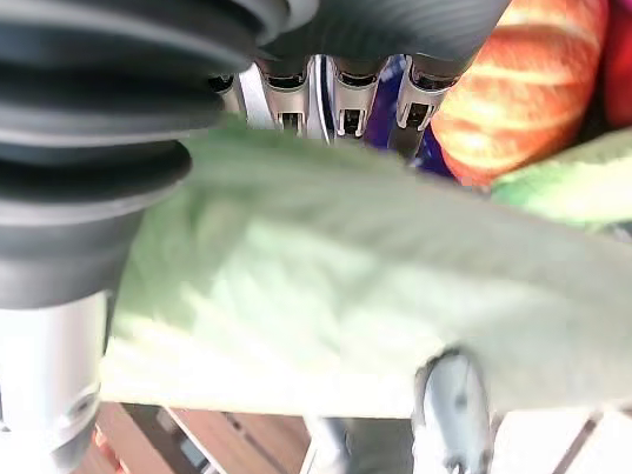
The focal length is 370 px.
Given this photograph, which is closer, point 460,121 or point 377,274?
point 377,274

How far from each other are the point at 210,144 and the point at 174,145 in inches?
1.04

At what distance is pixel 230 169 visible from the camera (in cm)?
9.1

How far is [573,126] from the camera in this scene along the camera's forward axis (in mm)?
347

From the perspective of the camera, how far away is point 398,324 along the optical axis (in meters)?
0.104

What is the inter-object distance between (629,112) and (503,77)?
0.127 meters

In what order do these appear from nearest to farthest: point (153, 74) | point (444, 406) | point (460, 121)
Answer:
point (153, 74), point (444, 406), point (460, 121)

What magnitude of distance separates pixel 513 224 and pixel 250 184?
8.2 centimetres

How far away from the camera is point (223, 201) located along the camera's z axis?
0.090 meters

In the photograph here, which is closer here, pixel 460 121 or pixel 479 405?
pixel 479 405

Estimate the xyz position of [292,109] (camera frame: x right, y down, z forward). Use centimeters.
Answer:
(-0.9, -4.8, 14.5)

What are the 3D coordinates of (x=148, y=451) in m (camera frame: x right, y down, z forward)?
(-0.284, 0.364, 0.618)

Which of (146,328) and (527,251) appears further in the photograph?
(527,251)

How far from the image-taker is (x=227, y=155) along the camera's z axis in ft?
0.299

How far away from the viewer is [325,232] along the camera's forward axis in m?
0.095

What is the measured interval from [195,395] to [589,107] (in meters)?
0.409

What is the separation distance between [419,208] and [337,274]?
3.1 cm

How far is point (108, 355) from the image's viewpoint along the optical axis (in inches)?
3.37

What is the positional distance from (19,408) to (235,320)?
0.148ft

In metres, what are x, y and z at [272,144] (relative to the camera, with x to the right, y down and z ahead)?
(-0.011, -0.024, 0.097)

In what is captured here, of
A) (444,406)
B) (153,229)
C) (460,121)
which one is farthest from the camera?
(460,121)

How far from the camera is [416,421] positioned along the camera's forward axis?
11.3 cm

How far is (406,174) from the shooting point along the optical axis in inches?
4.32
